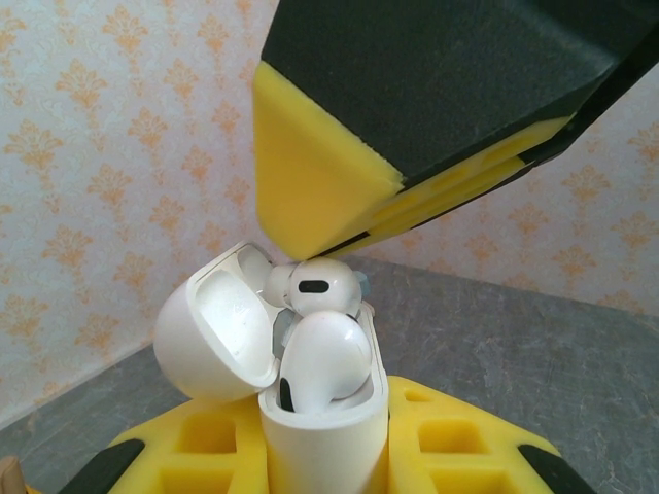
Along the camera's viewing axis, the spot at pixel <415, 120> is 6.3 cm out.
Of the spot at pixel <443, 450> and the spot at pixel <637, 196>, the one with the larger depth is the spot at pixel <637, 196>.
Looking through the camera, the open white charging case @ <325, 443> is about 6.2 cm away.
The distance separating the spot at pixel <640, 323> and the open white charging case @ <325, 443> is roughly 62.0 cm.
